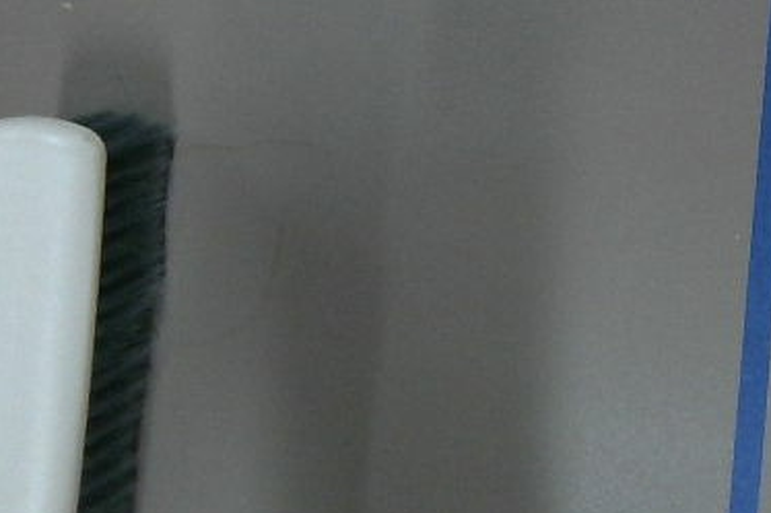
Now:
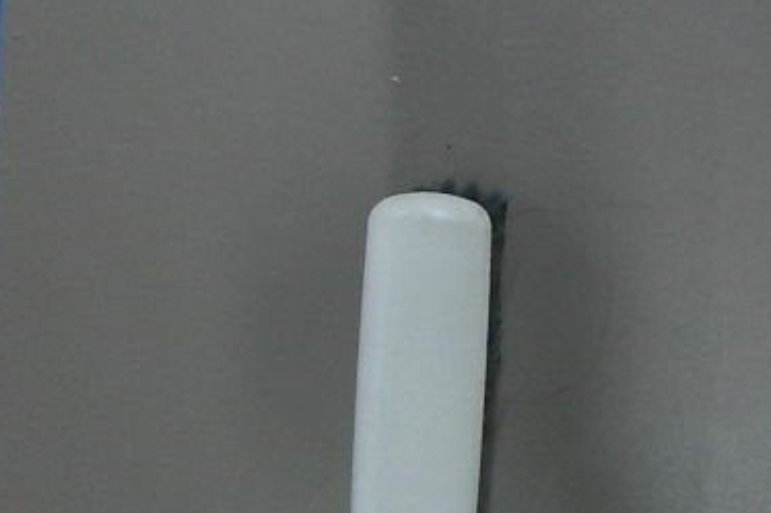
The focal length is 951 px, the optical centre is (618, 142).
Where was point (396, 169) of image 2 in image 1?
[66, 98]
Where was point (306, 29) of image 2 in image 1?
out of view
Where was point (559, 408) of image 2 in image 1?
[224, 350]
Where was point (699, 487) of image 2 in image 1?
[365, 434]
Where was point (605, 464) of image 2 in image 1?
[269, 409]
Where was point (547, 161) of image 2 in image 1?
[220, 96]
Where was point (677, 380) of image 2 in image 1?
[346, 325]
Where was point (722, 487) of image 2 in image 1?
[388, 435]
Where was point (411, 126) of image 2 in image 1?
[80, 55]
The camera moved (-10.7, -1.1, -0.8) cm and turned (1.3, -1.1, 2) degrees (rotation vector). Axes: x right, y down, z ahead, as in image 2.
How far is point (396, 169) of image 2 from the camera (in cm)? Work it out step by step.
In image 1: (66, 98)
Lens distortion: small
Corrected for the turn = (66, 98) rotated by (-1.3, 1.1, -2) degrees = (90, 139)
Disparity in x = 90 - 396 = -306 px
Pixels from centre = 90 - 618 = -528 px
Depth = (focal length · move right - pixels from centre · move ahead) / disparity = (951 · (-10.7) - (-528) · (-0.8)) / (-306) = (-10175.7 - 422.4) / (-306) = -10598.1 / (-306) = 34.6 cm
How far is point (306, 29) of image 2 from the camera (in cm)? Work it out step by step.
In image 1: out of view, so can't triangulate
Estimated depth ≈ 34.4 cm
